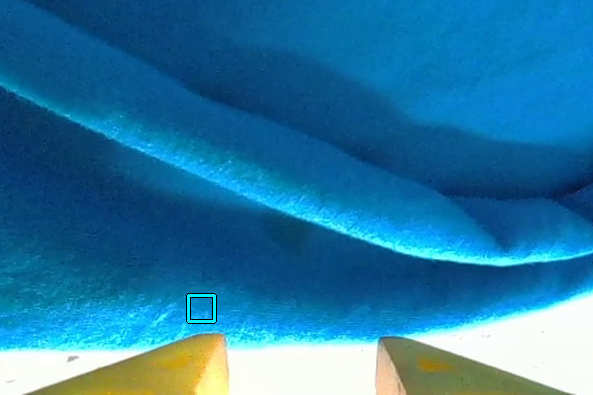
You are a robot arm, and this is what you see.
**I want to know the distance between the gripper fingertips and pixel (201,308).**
~0.043 m

